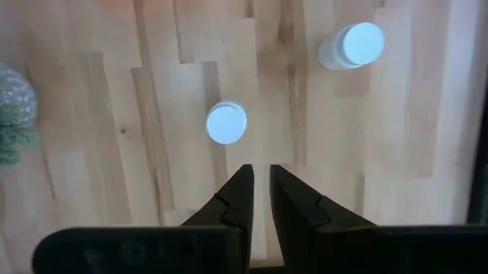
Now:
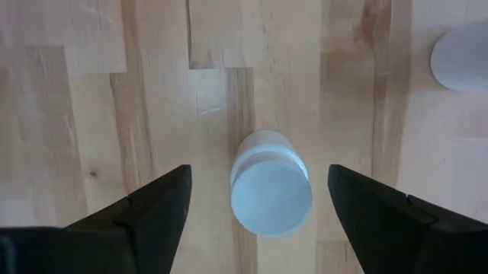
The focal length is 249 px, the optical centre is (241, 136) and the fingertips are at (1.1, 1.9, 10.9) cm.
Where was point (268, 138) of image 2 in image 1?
[228, 100]
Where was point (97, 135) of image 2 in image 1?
[125, 106]
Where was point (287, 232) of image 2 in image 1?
[236, 139]
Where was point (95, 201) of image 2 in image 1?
[125, 150]
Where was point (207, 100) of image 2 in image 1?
[191, 81]
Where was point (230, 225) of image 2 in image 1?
[208, 146]
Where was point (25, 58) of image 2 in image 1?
[77, 59]
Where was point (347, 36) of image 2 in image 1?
[270, 42]
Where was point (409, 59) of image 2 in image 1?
[306, 53]
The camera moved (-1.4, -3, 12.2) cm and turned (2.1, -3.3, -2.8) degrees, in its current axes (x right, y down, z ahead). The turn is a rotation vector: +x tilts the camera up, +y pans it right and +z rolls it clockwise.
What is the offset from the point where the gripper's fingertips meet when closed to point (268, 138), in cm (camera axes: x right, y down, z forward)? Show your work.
In image 1: (228, 100)
Lens distortion: small
With the camera's turn undone = (228, 100) rotated by (-2.1, 3.3, 2.8) degrees = (244, 109)
Shift in y = 109 - 138 = -29 px
Pixels from centre = 109 - 136 = -27 px
Depth = (focal length × move down - pixels from centre × move ahead) / shift = (249 × (-3) - (-27) × 12.2) / (-29) = (-747 - (-329.4)) / (-29) = -417.6 / (-29) = 14.4 cm
Right of the camera = (x - centre x) × depth / focal length = (268 - 241) × 14.4 / 249 = 1.6 cm
Down from the camera = (y - centre y) × depth / focal length = (138 - 136) × 14.4 / 249 = 0.1 cm
From the fingertips = (right, down, depth) - fingertips = (1.6, 0.1, 14.4) - (1.1, 1.9, 10.9) = (0.5, -1.8, 3.5) cm
Between the fingers? no
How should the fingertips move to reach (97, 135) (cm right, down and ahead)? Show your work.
In image 1: (125, 106)
Lens distortion: small
With the camera's turn undone = (125, 106) rotated by (-2.1, 3.3, 2.8) degrees = (144, 111)
Shift in x = 144 - 97 = 47 px
Pixels from centre = 144 - 241 = -97 px
Depth = (focal length × move right - pixels from centre × move ahead) / shift = (249 × (-1.4) - (-97) × 12.2) / 47 = (-348.6 - (-1183.4)) / 47 = 834.8 / 47 = 17.8 cm
Right of the camera = (x - centre x) × depth / focal length = (97 - 241) × 17.8 / 249 = -10.3 cm
Down from the camera = (y - centre y) × depth / focal length = (135 - 136) × 17.8 / 249 = -0.1 cm
From the fingertips = (right, down, depth) - fingertips = (-10.3, -0.1, 17.8) - (1.1, 1.9, 10.9) = (-11.4, -2.0, 6.9) cm
Between the fingers? no
